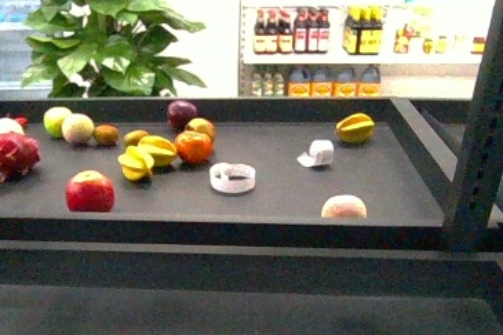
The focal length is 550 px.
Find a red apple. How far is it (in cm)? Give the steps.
Pixel: (90, 189)
Edge pixels: (66, 190), (113, 190)
Size in the image = 113 - 66 = 47 px
Physical size ≈ 9.0 cm
Depth = focal length * physical size / size in the image = 550 * 9.0 / 47 = 105.3 cm
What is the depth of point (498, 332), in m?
0.766
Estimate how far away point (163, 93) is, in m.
2.399
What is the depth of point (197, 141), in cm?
130.1
